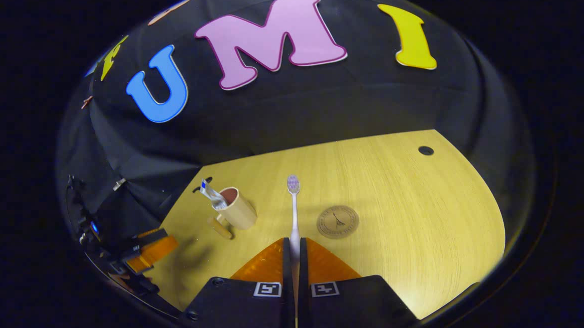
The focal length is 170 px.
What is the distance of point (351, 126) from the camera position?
508mm

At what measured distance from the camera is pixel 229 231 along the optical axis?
0.361 meters

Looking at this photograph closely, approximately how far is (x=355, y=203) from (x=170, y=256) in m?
0.564

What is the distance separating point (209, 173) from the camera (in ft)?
2.179

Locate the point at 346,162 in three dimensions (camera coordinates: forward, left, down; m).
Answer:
(0.458, -0.162, -0.007)

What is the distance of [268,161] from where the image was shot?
1.953 ft

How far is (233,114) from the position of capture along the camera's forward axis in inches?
19.36

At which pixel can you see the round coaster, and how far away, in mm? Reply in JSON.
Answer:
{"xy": [337, 221], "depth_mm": 306}

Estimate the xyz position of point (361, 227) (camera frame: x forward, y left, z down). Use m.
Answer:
(0.276, -0.140, 0.141)

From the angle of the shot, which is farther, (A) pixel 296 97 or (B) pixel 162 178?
(B) pixel 162 178

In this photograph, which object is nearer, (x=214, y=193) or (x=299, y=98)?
(x=214, y=193)

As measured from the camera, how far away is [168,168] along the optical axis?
664 mm

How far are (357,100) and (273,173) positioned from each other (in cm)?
37.5

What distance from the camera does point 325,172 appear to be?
450 millimetres

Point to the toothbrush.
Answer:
(294, 206)

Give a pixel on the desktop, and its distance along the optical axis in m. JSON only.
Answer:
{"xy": [393, 186], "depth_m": 0.330}

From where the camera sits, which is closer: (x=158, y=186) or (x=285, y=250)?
(x=285, y=250)

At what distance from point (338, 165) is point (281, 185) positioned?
0.589 feet

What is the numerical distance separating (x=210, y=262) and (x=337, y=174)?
0.423 meters

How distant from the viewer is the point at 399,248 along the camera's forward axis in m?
0.206
